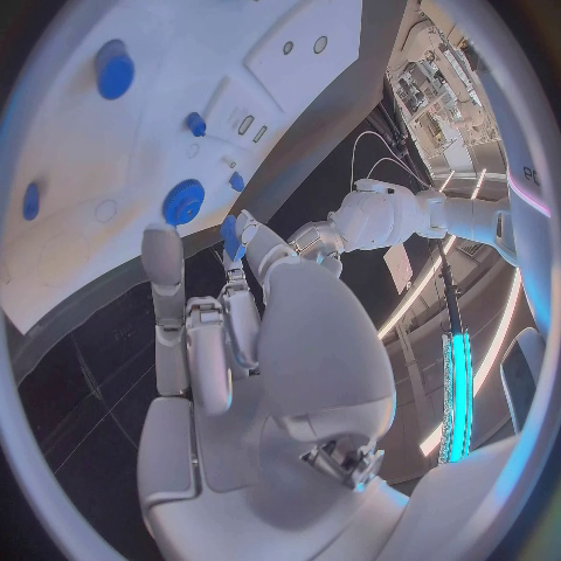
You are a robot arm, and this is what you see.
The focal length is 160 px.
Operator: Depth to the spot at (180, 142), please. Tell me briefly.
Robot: Roughly 0.117m from the viewpoint.
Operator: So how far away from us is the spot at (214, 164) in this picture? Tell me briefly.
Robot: About 0.184m from the camera.
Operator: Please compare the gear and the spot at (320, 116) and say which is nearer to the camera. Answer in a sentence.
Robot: The gear is the nearer one.
